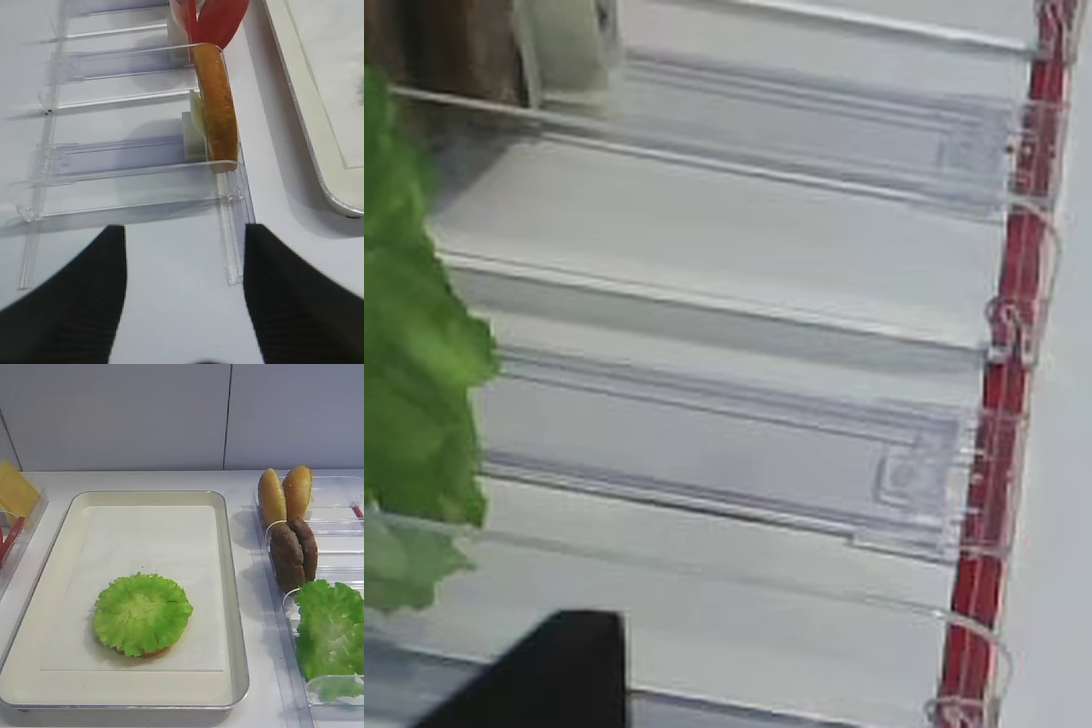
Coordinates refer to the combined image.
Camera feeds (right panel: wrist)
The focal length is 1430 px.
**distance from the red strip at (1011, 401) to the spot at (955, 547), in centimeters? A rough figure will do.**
roughly 4 centimeters

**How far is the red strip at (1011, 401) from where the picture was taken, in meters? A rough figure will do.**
roughly 0.35 meters

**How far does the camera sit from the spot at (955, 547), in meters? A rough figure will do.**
roughly 0.32 meters

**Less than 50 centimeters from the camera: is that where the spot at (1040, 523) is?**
yes

